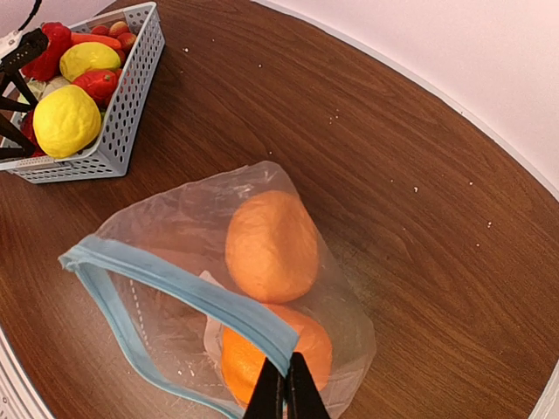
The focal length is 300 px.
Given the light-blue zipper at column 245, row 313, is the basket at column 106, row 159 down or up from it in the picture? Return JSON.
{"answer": "up"}
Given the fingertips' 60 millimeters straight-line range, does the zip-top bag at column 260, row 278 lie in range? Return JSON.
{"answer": false}
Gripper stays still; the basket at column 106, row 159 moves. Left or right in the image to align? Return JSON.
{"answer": "right"}
